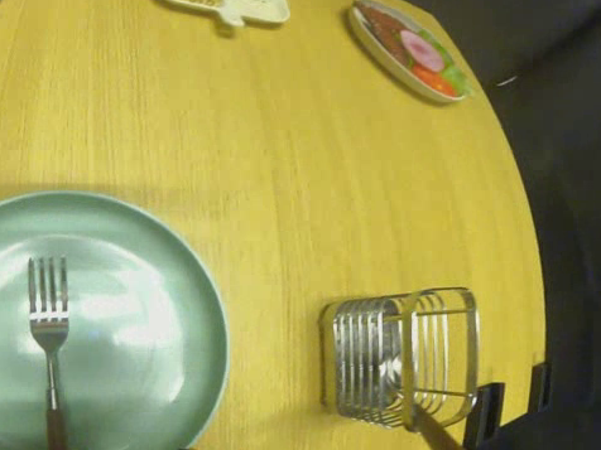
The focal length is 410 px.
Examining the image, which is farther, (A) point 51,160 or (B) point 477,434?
(B) point 477,434

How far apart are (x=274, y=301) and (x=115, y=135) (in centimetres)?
17.5

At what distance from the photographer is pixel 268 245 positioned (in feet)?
0.98

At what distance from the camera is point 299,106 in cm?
37.2

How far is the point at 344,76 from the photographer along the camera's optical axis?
1.415ft

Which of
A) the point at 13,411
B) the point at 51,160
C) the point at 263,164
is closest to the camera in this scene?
the point at 13,411

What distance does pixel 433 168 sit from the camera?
0.45 metres

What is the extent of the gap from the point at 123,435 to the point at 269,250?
0.575 feet

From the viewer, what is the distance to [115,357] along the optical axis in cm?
20.7

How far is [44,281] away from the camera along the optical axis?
19.7 cm

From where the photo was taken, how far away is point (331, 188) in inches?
13.90

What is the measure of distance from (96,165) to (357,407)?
0.26m

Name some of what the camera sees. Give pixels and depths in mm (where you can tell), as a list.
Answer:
- wire cutlery holder (374, 357)
- wooden handle (445, 446): 177 mm
- fork (49, 332): 189 mm

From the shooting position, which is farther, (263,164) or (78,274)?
(263,164)

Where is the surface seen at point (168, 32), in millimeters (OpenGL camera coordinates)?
(-97, 207, -329)

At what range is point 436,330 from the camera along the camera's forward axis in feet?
1.20

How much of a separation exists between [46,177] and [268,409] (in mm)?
235

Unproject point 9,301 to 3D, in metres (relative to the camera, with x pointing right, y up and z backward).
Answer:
(-0.158, -0.045, -0.182)
